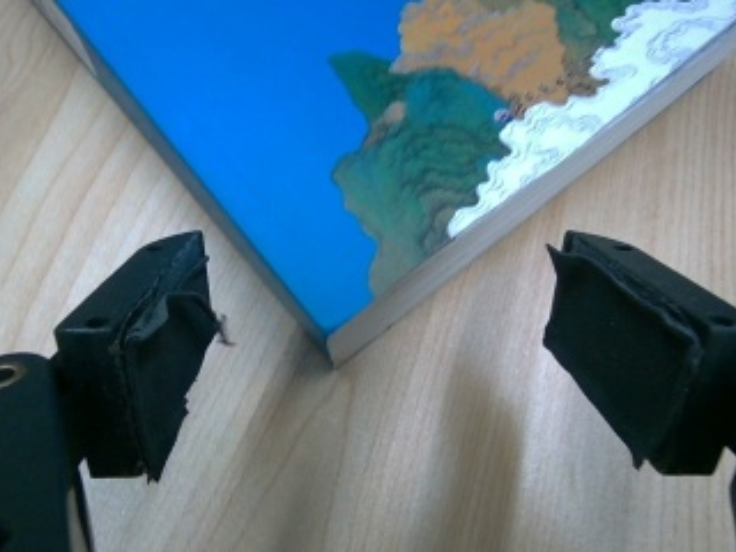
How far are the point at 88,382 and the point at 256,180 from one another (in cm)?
5.9

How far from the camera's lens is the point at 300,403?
118 mm

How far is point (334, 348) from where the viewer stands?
0.354ft

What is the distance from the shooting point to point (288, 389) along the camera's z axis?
0.12 meters

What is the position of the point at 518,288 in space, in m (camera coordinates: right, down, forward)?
(0.040, 0.003, 0.134)

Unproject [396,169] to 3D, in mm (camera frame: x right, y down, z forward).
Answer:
(6, -24, 114)

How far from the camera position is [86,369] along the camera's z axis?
66mm

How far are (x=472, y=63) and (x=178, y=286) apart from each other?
9.3 centimetres

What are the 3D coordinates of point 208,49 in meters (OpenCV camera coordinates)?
(-0.042, -0.059, 0.129)

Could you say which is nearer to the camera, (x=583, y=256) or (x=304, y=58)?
(x=583, y=256)

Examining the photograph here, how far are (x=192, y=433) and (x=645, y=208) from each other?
0.14 metres

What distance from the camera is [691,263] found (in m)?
0.14

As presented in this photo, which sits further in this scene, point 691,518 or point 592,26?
point 592,26

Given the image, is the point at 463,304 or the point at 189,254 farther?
the point at 463,304

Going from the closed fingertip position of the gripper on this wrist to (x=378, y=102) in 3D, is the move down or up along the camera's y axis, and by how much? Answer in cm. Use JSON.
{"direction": "up", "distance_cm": 4.4}

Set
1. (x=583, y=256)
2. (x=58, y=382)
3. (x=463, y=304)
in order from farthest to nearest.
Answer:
(x=463, y=304), (x=583, y=256), (x=58, y=382)

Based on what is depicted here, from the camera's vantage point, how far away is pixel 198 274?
0.09m

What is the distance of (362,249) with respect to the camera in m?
0.10

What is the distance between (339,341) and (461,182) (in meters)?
0.04

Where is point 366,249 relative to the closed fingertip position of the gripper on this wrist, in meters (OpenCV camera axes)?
(-0.005, -0.008, -0.007)

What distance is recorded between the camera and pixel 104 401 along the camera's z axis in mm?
67

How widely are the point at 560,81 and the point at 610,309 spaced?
0.07 m

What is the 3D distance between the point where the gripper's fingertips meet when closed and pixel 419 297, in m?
0.02

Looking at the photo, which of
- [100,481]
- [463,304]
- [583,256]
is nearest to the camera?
[583,256]

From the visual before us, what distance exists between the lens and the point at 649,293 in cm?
7.6

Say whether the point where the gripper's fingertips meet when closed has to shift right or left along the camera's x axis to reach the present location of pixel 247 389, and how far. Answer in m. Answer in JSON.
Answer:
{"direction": "left", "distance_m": 0.034}

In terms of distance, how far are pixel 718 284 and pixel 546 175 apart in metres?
0.06
